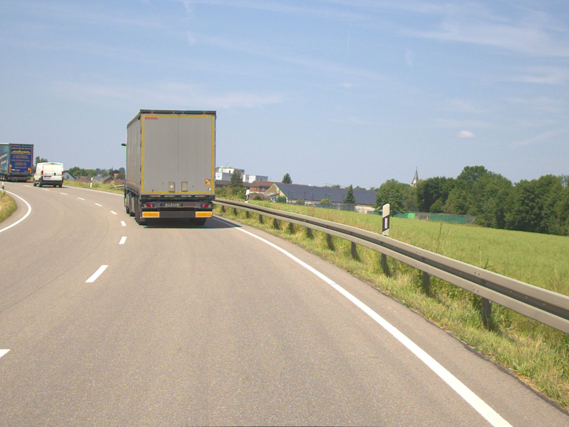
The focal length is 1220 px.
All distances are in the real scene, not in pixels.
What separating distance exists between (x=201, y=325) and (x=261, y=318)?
1015 mm

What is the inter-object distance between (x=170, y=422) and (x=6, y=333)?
197 inches

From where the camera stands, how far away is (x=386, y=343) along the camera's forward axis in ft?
39.5

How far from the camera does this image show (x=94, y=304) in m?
15.8

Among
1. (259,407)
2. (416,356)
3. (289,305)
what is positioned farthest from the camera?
(289,305)

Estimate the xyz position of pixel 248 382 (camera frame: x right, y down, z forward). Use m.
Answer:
(-0.28, 1.32, 9.63)

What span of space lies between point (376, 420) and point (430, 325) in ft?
18.7

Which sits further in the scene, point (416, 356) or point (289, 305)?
point (289, 305)

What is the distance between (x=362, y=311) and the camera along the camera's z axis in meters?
14.9

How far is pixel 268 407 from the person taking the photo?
332 inches

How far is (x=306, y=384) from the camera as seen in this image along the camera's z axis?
31.2 feet

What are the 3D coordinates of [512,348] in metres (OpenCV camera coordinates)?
(2.15, 1.27, 11.52)

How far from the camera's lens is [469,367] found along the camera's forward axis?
34.3 feet

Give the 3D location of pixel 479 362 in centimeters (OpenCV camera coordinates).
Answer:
(172, 130, 1076)

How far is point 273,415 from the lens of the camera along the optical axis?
8158mm

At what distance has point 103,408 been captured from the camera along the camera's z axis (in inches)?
331

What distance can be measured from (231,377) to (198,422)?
6.30 feet

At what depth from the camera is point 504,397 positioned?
29.2ft

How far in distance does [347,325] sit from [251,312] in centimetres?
171

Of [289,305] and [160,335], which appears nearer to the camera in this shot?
[160,335]

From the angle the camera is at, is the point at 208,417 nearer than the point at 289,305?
Yes

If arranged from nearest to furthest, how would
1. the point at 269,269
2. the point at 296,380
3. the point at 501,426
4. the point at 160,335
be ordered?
1. the point at 501,426
2. the point at 296,380
3. the point at 160,335
4. the point at 269,269

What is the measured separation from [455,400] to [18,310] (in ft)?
24.5
